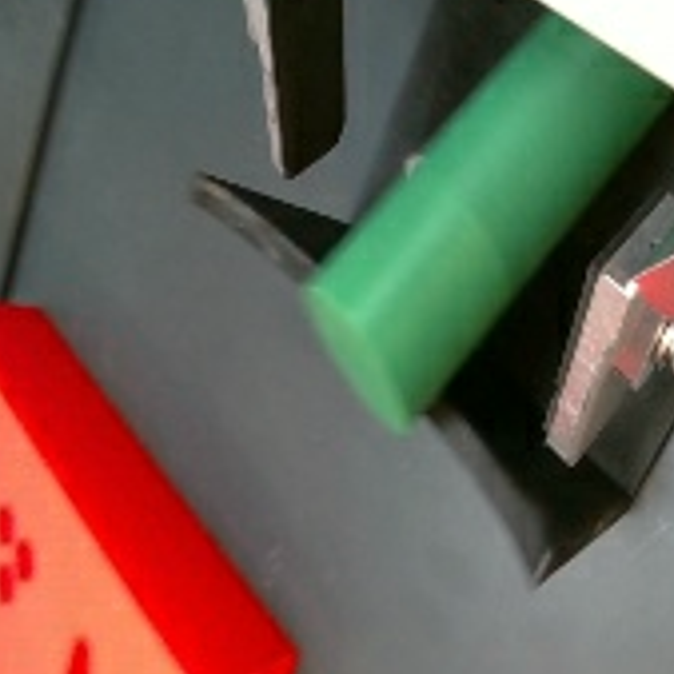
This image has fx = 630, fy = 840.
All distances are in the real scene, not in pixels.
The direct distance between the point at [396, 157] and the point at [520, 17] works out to 52 millimetres.
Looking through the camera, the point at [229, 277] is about 278 millimetres away.
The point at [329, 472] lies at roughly 241 millimetres from the camera.
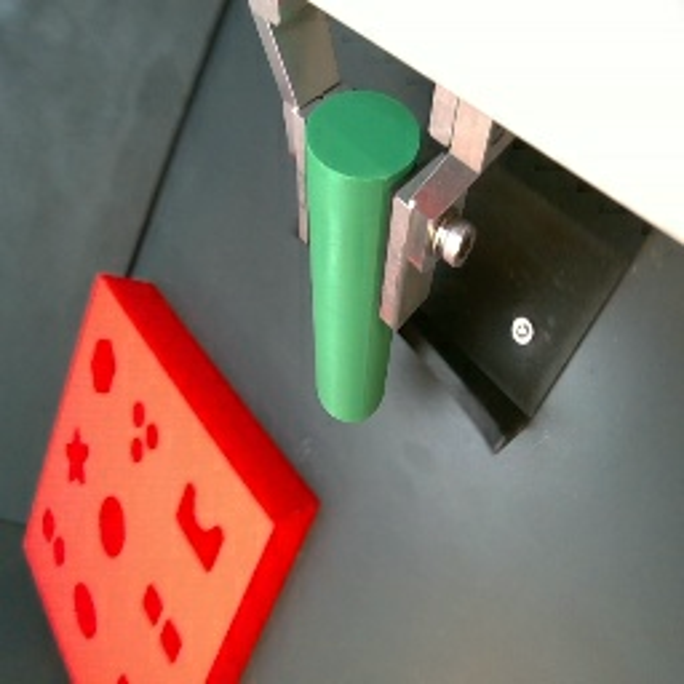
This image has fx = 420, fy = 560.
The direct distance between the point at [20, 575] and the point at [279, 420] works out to 355 millimetres.
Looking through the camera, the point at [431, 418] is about 243 millimetres away.
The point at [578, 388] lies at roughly 204 millimetres from the camera.
